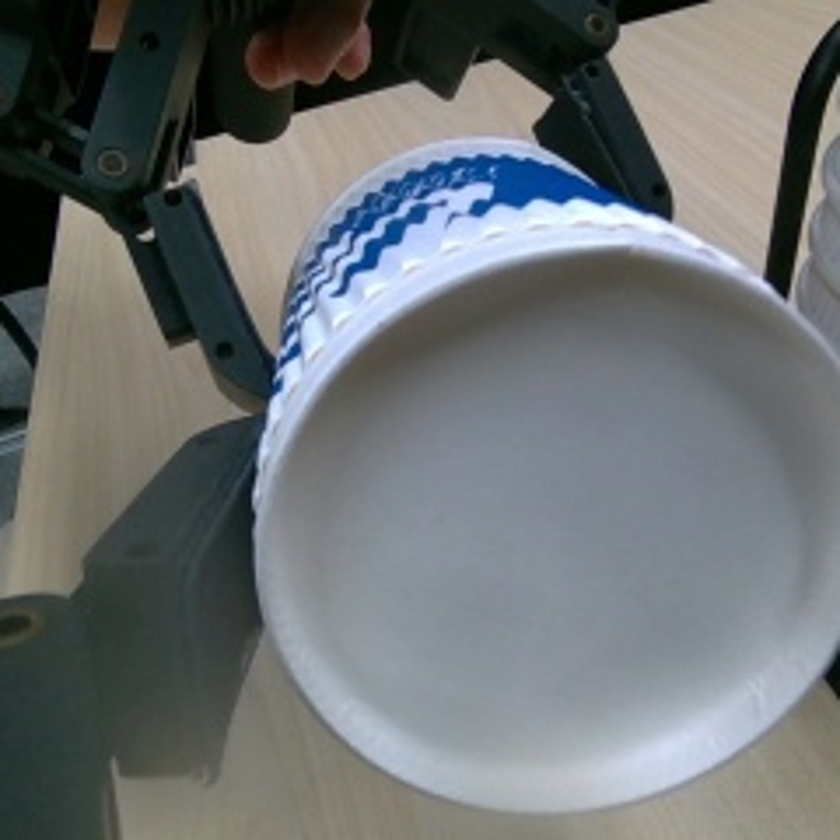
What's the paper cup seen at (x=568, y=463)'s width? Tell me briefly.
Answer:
63 mm
